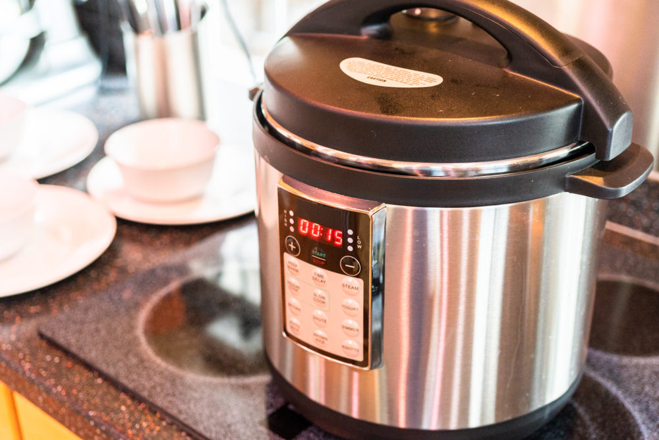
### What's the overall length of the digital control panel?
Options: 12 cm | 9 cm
12 cm

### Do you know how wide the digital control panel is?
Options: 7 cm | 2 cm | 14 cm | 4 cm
7 cm

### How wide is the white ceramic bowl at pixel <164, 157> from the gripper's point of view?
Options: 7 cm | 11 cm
11 cm

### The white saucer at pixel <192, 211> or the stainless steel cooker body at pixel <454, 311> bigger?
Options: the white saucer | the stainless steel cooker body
the stainless steel cooker body

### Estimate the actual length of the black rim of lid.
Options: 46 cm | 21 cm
21 cm

